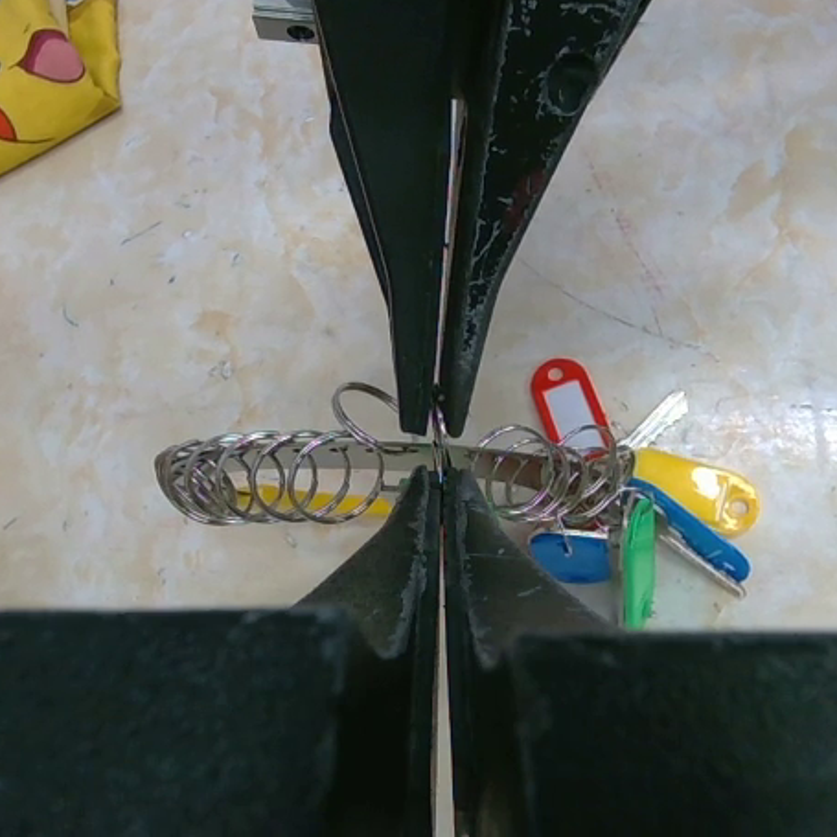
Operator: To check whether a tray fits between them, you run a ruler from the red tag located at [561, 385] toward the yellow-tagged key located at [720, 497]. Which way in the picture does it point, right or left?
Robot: right
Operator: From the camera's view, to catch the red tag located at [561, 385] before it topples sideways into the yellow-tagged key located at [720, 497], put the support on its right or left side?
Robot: right
